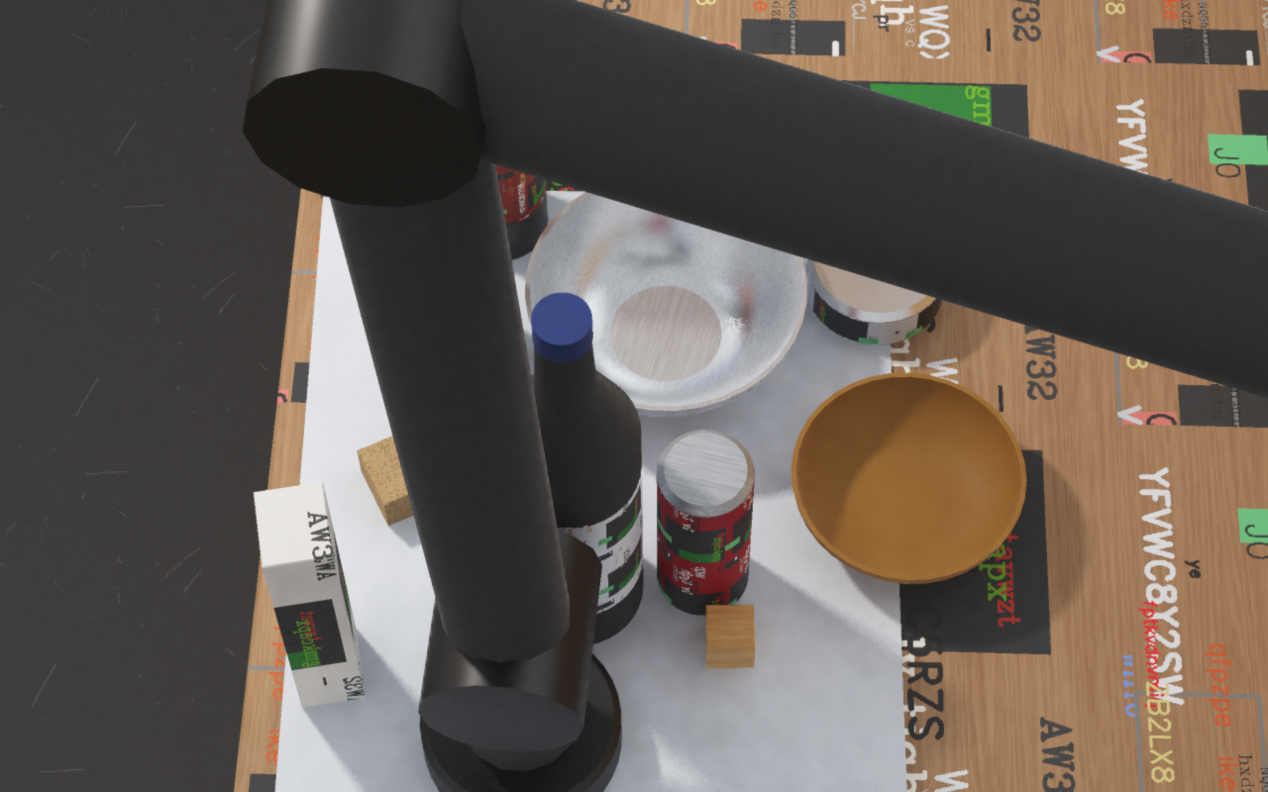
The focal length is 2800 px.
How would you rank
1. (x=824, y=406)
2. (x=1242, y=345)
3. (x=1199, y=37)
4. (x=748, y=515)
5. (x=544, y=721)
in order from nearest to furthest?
(x=1242, y=345) → (x=544, y=721) → (x=748, y=515) → (x=824, y=406) → (x=1199, y=37)

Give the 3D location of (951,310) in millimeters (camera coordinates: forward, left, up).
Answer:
(1713, -194, 52)

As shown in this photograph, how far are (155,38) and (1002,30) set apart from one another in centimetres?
115.7

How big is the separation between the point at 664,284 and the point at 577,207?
76 mm

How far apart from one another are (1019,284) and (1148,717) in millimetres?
651

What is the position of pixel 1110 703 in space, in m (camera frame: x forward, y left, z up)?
(1.585, -0.270, -0.174)

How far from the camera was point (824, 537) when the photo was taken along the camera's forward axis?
1.613 m

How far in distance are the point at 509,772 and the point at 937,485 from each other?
0.314 m

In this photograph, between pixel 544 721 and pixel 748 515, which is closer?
pixel 544 721

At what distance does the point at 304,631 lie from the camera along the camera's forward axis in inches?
59.02

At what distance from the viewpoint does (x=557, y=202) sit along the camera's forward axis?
5.748ft

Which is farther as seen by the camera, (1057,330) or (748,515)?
(748,515)

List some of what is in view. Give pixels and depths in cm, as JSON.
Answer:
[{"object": "bowl", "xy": [908, 477], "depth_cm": 165.0}, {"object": "cube", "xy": [730, 636], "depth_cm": 157.5}]

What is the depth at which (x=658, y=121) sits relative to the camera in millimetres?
976

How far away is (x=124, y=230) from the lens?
2.618 m

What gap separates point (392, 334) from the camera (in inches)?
44.49

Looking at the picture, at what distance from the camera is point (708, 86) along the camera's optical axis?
0.979 meters

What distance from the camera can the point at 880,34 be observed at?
1.817 metres
